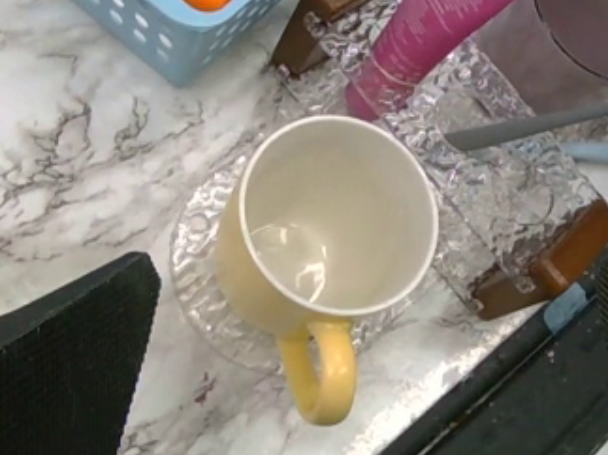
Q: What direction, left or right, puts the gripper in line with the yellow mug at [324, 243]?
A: Left.
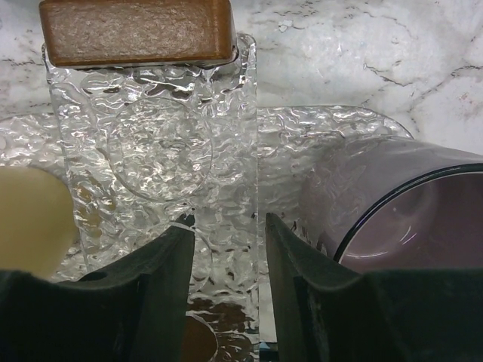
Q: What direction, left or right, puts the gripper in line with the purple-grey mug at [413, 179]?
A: Right.
